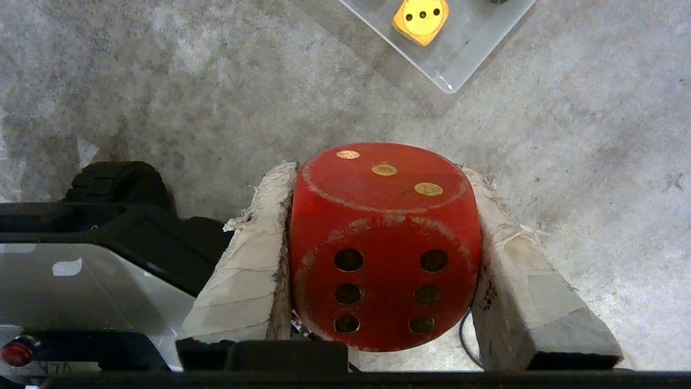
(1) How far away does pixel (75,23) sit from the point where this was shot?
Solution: About 0.438 m.
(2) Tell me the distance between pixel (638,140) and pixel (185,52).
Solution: About 0.619 m.
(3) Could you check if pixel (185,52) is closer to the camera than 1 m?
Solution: Yes.
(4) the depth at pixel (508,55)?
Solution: About 0.431 m.
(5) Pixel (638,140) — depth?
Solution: About 0.468 m.
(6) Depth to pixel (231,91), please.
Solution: About 0.463 m.
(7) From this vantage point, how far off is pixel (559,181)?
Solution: About 0.495 m.
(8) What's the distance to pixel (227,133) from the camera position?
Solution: About 0.487 m.
